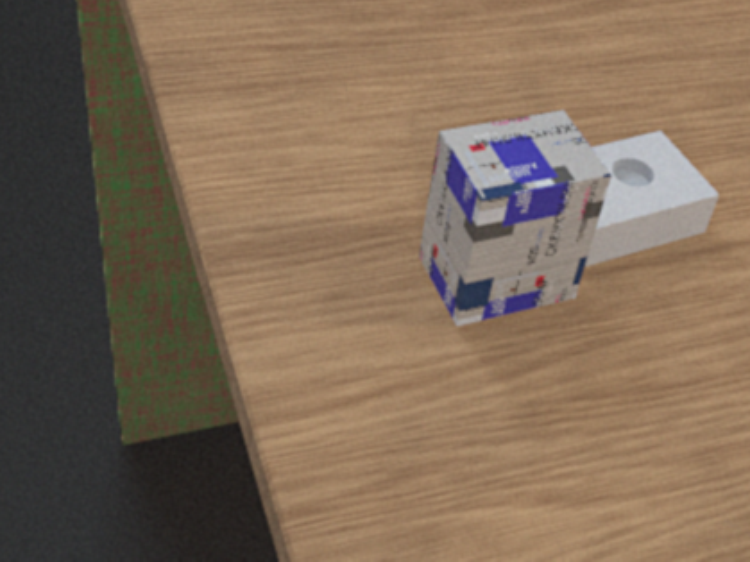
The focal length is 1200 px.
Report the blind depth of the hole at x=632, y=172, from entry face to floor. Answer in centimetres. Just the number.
0.9

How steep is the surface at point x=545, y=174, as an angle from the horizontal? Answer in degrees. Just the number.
0

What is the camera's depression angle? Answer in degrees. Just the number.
46

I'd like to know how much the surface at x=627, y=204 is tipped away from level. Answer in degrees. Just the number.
0

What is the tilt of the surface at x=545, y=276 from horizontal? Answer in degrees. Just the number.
90

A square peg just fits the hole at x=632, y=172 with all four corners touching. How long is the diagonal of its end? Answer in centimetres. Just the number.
2.4

